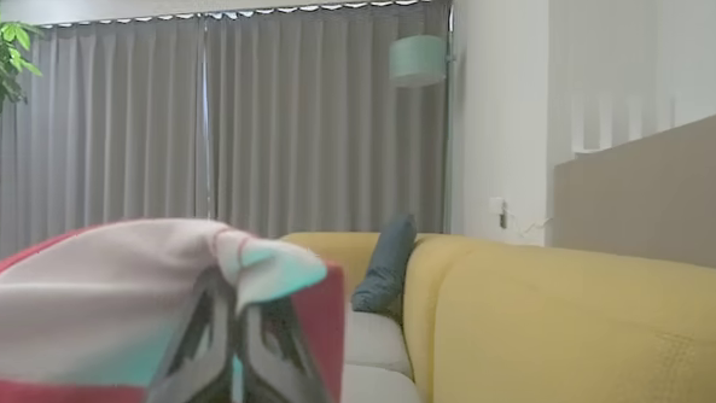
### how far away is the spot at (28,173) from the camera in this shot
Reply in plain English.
3.8 m, roughly.

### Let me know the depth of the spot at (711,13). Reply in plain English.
The camera is 1.5 m from the spot at (711,13).

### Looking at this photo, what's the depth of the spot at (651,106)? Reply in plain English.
Approximately 1.7 m.

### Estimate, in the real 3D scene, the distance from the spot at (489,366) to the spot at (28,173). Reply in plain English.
It comes to 3.8 m.

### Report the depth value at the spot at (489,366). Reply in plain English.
Estimated at 0.8 m.

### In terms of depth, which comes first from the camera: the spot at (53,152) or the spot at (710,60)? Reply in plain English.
The spot at (710,60) is nearer.

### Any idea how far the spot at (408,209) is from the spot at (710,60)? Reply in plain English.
About 2.3 m.

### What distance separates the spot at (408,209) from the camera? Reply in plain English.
Close to 3.8 m.

